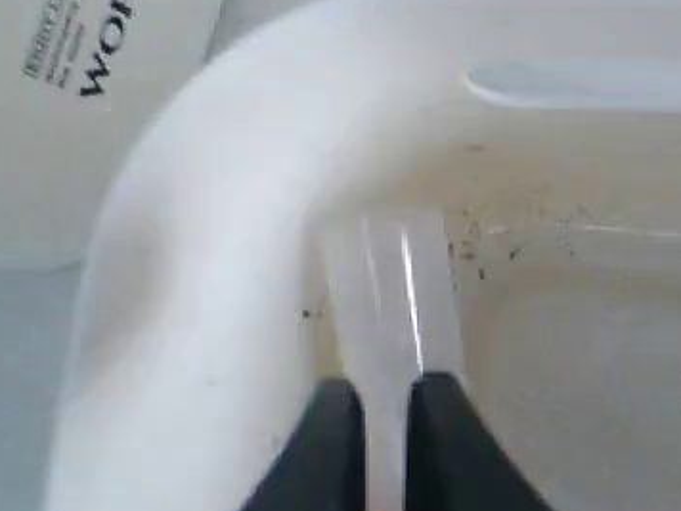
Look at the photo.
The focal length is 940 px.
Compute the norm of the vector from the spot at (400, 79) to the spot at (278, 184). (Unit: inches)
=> 1.4 in
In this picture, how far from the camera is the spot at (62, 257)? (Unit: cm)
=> 31.0 cm
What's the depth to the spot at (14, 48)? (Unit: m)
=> 0.226 m
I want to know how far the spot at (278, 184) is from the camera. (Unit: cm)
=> 18.8 cm
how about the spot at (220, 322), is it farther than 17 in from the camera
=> nope
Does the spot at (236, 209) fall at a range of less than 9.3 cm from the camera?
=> nope
